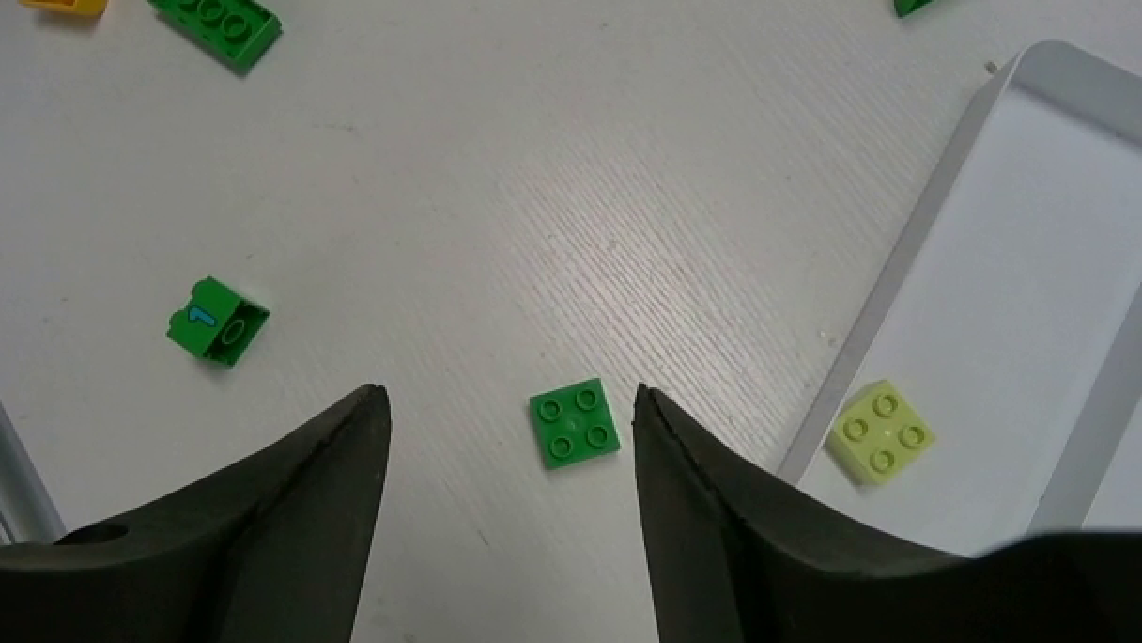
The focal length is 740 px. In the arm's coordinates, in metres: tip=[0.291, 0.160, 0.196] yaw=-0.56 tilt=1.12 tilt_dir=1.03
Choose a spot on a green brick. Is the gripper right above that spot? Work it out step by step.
Green brick: at (575, 422)
Spot straight below the gripper: (539, 453)
Error right in the image: about 0.015 m
Error up in the image: about 0.013 m
Image right, in the arm's axes = (cos(yaw), sin(yaw)) = (cos(-0.56), sin(-0.56)) = (0.847, -0.531)
Image up, in the arm's axes = (-sin(yaw), cos(yaw)) = (0.531, 0.847)
Move = error right * image right + error up * image up = 0.015 * (0.847, -0.531) + 0.013 * (0.531, 0.847) = (0.020, 0.003) m
New position = tip + move = (0.291, 0.160) + (0.020, 0.003) = (0.311, 0.163) m
Length of the move = sqrt(0.020^2 + 0.003^2) = 0.02022 m
Lined up (within 0.02 m)? 0.02022 >= 0.02, so no
